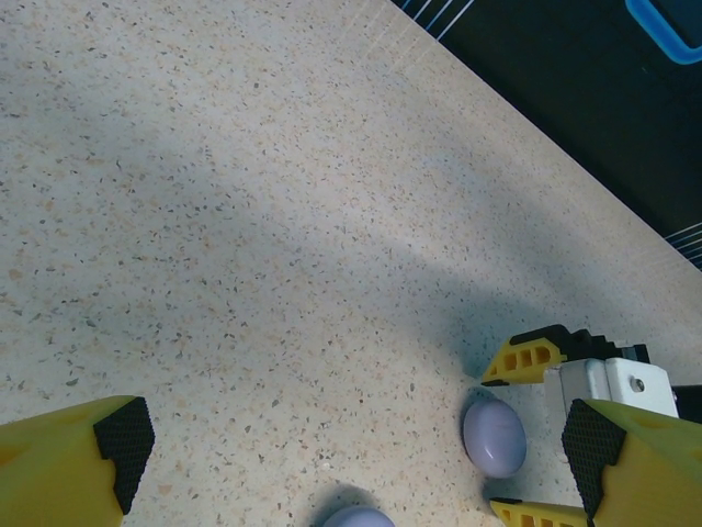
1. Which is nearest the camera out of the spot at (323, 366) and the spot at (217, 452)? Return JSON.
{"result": "spot at (217, 452)"}
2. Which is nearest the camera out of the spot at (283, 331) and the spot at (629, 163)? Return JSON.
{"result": "spot at (283, 331)"}
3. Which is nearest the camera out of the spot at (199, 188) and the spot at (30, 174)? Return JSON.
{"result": "spot at (30, 174)"}
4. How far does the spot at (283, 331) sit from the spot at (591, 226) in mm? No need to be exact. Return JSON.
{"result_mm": 448}
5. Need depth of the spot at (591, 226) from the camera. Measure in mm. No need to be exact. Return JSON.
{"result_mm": 525}
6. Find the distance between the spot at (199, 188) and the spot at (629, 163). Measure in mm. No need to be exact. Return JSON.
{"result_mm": 607}
